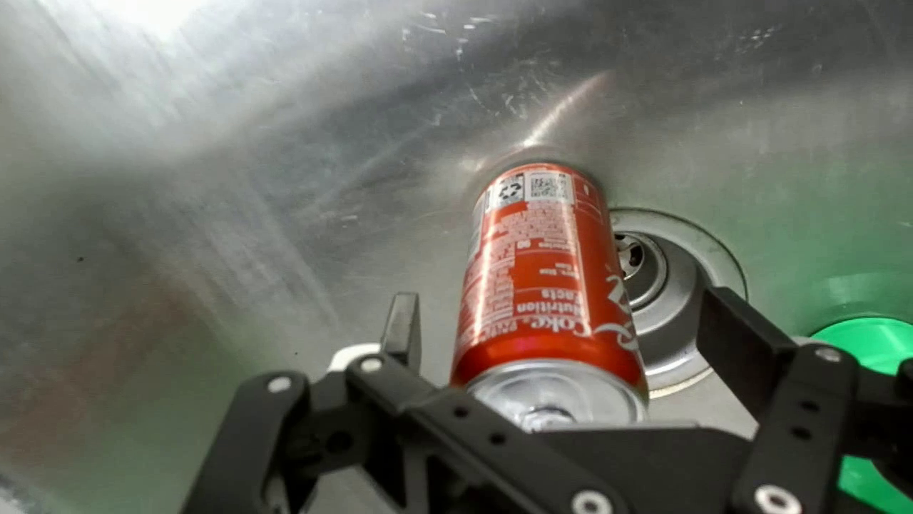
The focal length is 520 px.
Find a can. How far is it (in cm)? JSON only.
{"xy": [546, 354], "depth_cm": 13.1}
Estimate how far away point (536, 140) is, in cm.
20.1
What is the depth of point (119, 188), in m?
0.206
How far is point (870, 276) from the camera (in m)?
0.212
